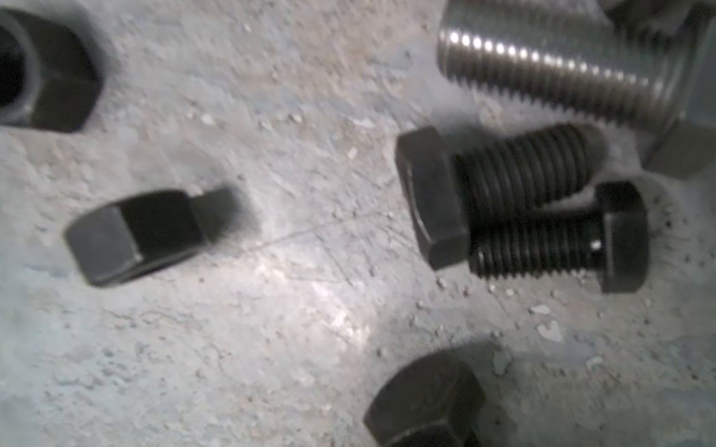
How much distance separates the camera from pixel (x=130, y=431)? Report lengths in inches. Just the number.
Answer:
4.4
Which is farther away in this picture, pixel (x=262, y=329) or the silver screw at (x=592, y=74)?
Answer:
pixel (x=262, y=329)
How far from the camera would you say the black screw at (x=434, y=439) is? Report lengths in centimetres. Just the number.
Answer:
7.0
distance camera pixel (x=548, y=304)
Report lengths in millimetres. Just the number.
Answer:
82
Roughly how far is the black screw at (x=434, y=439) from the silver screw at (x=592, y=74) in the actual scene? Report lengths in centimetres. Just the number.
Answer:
6.5
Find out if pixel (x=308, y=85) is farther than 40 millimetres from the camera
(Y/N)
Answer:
Y.
